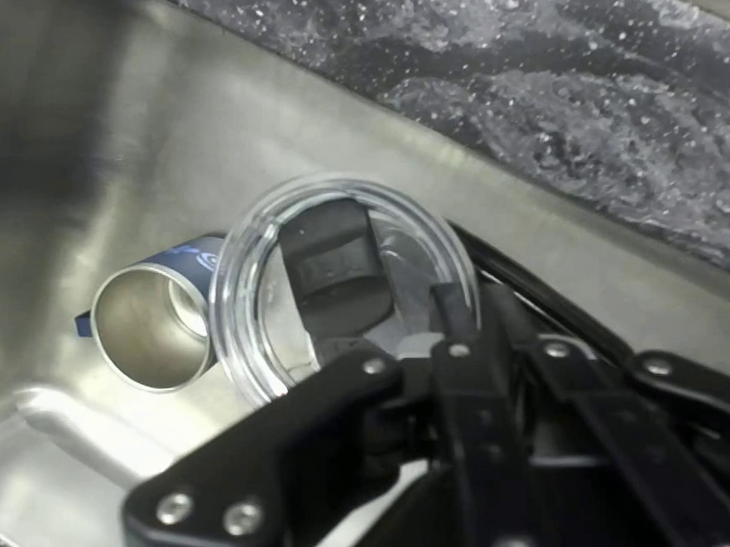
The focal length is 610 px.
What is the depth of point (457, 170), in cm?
42.5
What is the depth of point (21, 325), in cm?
54.1
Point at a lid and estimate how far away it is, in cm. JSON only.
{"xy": [339, 251], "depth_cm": 20.0}
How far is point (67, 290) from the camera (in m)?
0.55
